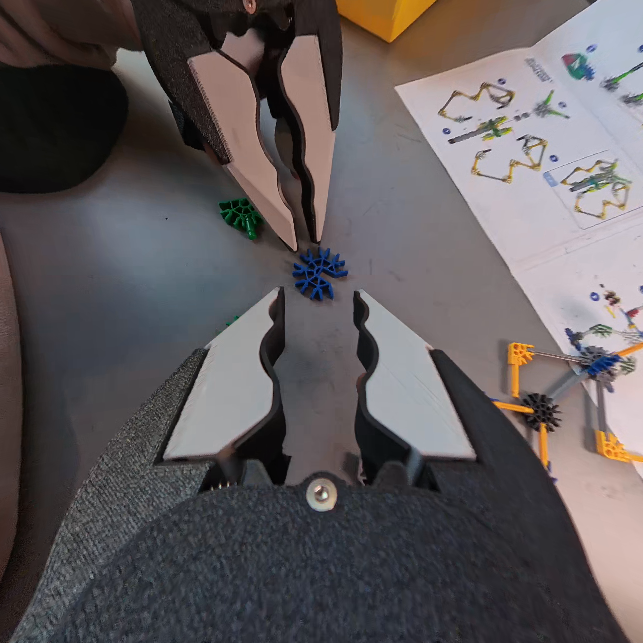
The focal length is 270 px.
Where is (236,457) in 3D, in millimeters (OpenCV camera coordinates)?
(-20, 32, 64)

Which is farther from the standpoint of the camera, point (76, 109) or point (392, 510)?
point (76, 109)

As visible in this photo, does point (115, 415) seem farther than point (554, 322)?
No

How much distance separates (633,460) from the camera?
6.45 inches

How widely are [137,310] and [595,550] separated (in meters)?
0.309

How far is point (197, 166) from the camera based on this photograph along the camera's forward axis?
20.9 centimetres

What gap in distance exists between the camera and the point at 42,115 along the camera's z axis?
0.192 metres

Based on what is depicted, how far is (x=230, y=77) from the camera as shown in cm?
12.5

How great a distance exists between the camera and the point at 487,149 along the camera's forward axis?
222 mm

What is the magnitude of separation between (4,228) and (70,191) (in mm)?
50

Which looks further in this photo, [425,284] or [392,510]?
[425,284]

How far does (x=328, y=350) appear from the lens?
0.177 meters

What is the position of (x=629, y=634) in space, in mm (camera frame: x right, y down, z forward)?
(163, 165, 142)

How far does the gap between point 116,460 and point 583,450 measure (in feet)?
0.774

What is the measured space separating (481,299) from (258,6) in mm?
198

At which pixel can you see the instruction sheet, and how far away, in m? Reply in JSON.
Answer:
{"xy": [543, 146], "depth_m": 0.223}

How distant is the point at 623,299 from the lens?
0.191 m

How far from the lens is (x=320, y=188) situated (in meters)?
0.166
